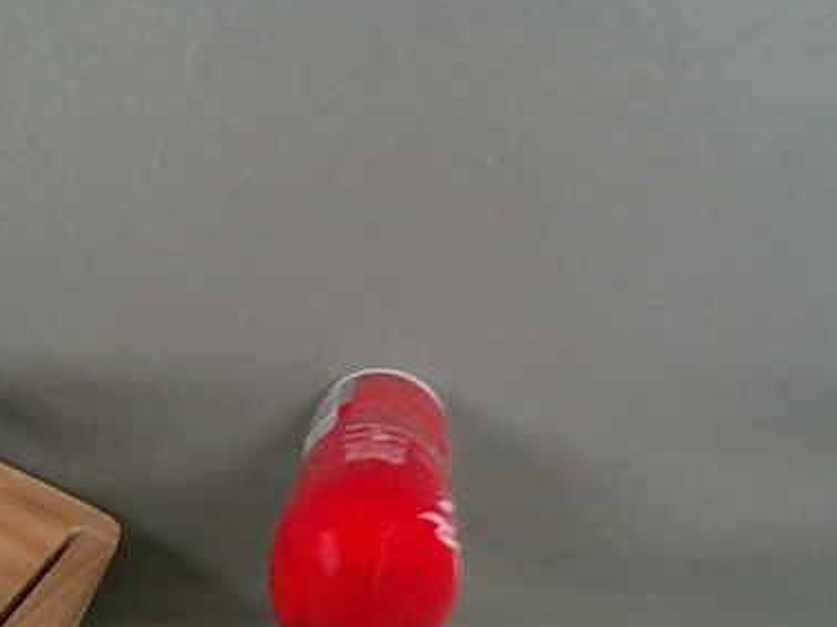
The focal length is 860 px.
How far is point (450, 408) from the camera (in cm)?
32.8
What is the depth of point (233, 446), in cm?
33.4
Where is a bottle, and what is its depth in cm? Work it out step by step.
Position in the image: (364, 566)
Opposite edges: (273, 599), (452, 599)
Apparent size = 452 − 273 = 179 px
Physical size ≈ 4.5 cm
Distance from the camera = focal length × physical size ÷ apparent size = 860 × 4.5 ÷ 179 = 21.6 cm
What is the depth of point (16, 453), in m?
0.336
